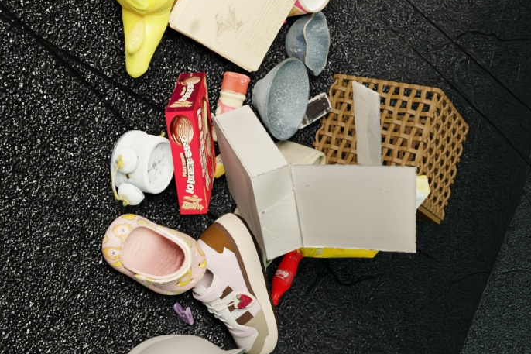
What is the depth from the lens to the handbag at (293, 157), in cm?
124.8
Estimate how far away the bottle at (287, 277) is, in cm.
136.7
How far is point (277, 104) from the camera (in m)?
1.16
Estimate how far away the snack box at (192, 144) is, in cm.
98.5
